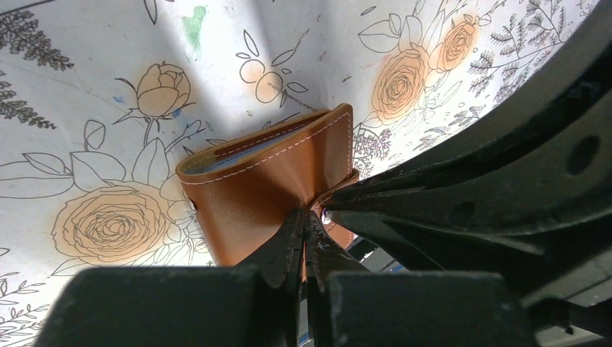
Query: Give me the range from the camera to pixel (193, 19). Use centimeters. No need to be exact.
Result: 9 cm
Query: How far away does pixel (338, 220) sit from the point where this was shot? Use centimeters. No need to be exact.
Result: 15 cm
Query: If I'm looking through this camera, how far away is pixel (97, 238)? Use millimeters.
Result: 118 mm
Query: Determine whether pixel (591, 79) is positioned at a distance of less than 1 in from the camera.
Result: nope
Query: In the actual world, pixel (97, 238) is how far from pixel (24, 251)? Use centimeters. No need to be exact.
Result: 2 cm
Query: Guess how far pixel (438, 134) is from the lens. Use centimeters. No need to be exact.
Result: 21 cm
